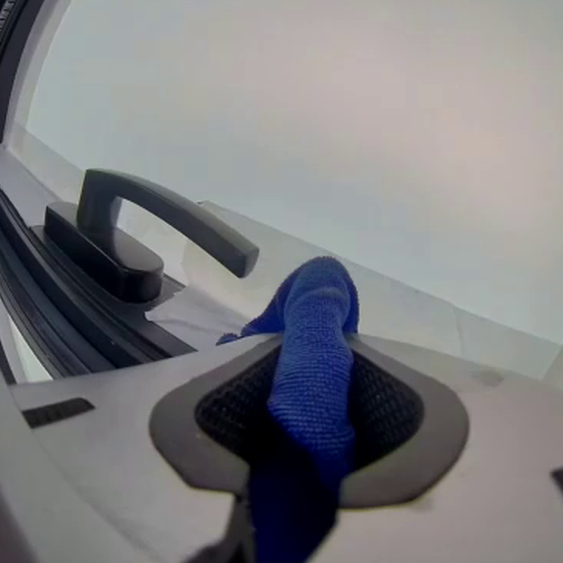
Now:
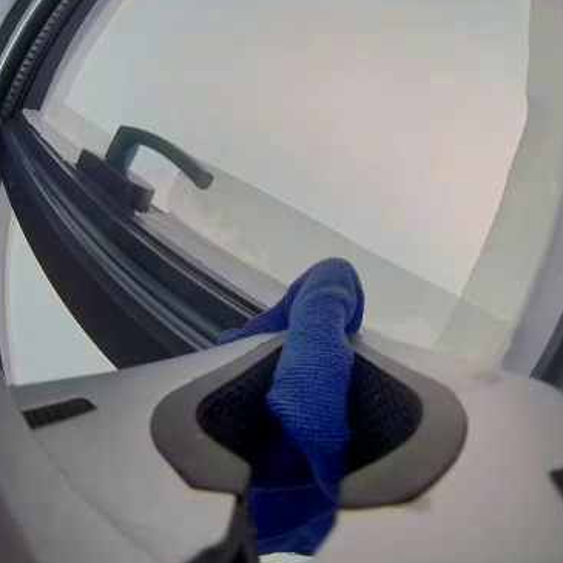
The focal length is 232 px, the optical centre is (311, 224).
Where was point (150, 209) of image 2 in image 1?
[161, 289]
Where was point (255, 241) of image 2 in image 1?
hidden
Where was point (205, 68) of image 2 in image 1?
[199, 55]
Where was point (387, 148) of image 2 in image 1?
[506, 177]
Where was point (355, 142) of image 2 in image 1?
[465, 169]
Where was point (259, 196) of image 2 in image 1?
hidden
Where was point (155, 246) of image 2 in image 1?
hidden
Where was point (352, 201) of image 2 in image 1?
[464, 258]
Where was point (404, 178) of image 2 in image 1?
[526, 219]
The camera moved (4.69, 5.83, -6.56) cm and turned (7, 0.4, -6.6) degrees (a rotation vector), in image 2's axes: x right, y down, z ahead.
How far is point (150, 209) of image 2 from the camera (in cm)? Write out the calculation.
Match in image 1: (161, 289)
Lens distortion: too large to triangulate
Estimated depth ≈ 18.8 cm
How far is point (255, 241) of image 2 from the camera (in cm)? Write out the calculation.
Match in image 1: hidden, so can't triangulate
Estimated depth ≈ 18.6 cm
